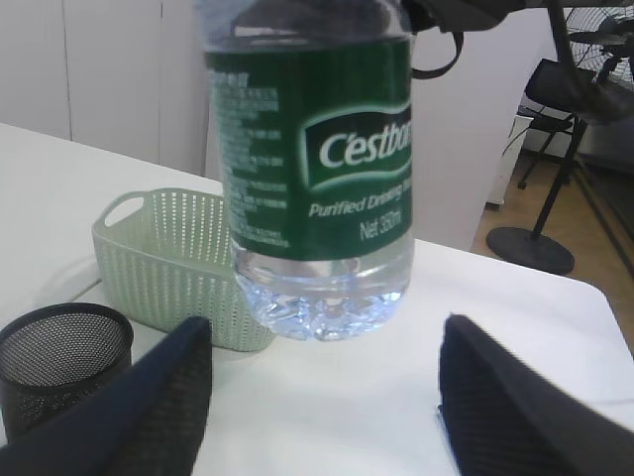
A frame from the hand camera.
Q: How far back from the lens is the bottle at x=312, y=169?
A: The bottle at x=312, y=169 sits about 0.120 meters away.
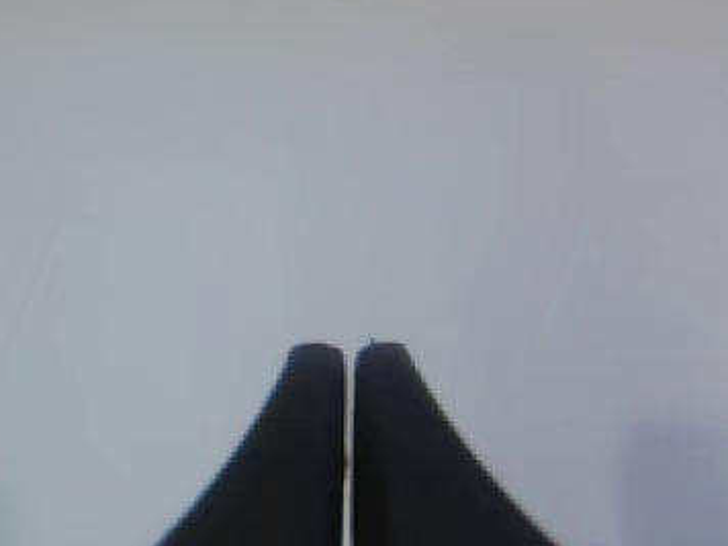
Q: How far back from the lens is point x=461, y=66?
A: Point x=461, y=66 sits about 0.424 meters away.
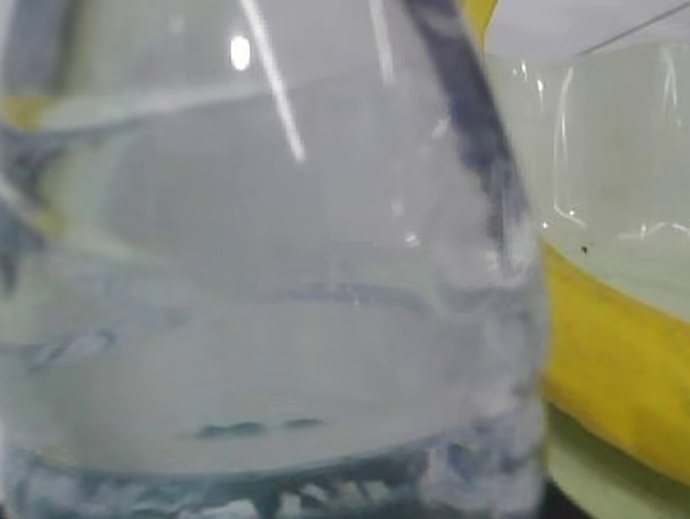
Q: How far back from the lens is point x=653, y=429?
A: Point x=653, y=429 sits about 0.205 meters away.
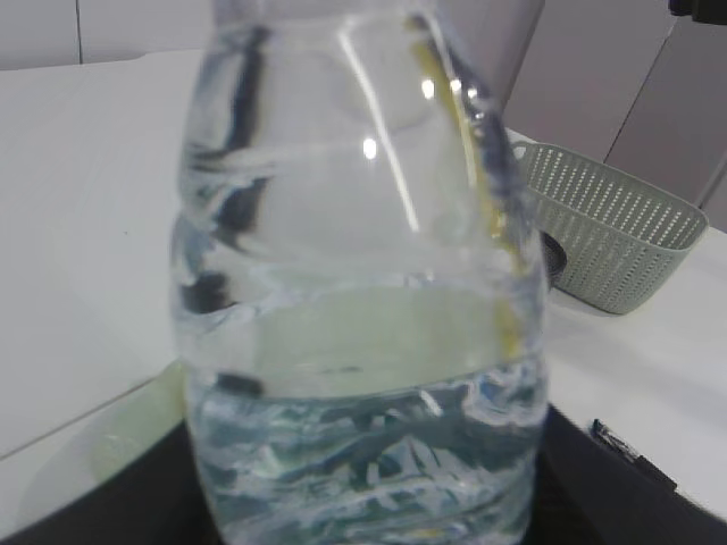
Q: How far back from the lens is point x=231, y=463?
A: Point x=231, y=463 sits about 0.090 meters away.
